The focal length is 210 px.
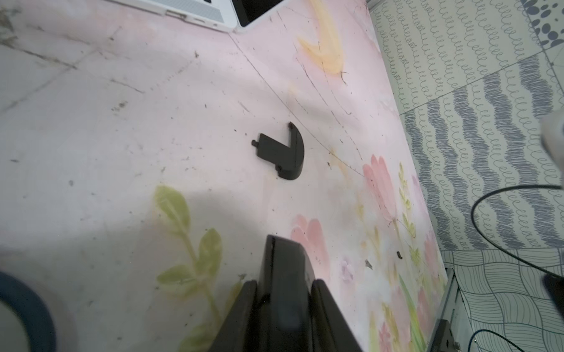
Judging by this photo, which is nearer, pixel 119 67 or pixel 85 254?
pixel 85 254

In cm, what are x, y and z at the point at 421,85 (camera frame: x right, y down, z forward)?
(37.8, -23.0, 56.7)

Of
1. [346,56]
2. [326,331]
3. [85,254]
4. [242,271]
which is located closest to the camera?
[326,331]

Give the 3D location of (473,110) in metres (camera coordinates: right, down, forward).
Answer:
(0.453, -0.145, 0.493)

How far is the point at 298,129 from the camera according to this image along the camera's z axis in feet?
0.683

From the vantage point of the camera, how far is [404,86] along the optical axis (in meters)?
0.597

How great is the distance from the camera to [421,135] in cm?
57.0

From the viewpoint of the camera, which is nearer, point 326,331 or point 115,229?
point 326,331

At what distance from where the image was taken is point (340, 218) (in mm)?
221

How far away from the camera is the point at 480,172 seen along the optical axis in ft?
1.598

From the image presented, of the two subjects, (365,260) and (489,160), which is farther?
(489,160)

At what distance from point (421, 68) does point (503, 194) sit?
13.72 inches

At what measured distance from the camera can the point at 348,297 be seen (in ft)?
0.647

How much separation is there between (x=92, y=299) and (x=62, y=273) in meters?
0.014

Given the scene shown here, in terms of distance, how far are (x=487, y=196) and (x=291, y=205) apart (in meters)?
0.556

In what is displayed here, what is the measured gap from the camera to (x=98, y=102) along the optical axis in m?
0.099

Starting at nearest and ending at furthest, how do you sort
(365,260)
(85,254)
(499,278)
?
(85,254) < (365,260) < (499,278)

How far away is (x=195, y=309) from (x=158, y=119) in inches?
3.73

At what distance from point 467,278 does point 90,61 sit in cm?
73.3

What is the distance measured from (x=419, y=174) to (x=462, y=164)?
3.71 inches

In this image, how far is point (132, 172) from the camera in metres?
0.102

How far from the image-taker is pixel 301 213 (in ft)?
0.589

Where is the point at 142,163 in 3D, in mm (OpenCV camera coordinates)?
(-69, -6, 106)
